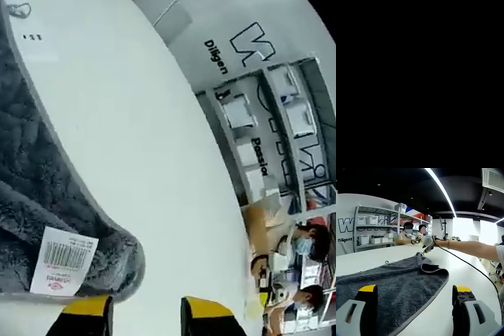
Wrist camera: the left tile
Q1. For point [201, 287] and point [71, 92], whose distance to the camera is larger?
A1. Point [201, 287]

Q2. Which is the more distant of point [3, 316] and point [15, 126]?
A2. Point [15, 126]

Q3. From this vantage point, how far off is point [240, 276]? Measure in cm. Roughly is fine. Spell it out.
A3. Fifty-two centimetres

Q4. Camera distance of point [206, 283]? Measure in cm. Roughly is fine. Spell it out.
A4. Twenty-nine centimetres

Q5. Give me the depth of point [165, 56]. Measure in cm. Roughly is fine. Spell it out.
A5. Fifty-five centimetres

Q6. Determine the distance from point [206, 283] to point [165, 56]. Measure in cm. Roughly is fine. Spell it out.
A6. Sixty-two centimetres

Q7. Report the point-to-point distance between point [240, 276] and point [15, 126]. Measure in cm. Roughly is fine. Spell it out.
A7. Sixty-five centimetres

